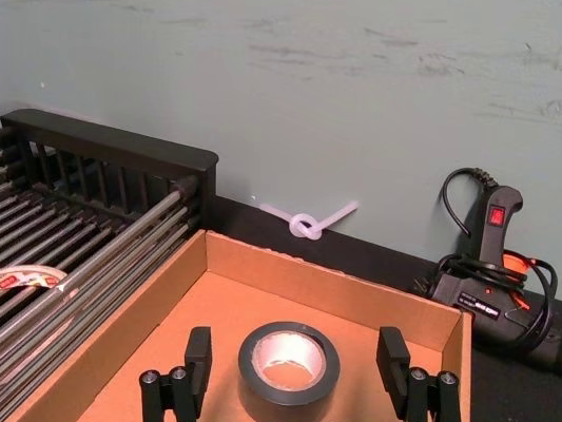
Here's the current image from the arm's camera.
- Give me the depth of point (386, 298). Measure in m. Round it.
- 0.29 metres.
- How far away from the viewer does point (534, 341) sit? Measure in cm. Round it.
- 26 centimetres.
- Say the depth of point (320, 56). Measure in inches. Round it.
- 13 inches.
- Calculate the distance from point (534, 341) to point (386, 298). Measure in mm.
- 95 millimetres.
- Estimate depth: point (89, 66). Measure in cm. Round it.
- 45 centimetres.
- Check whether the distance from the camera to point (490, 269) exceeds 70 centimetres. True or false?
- False.
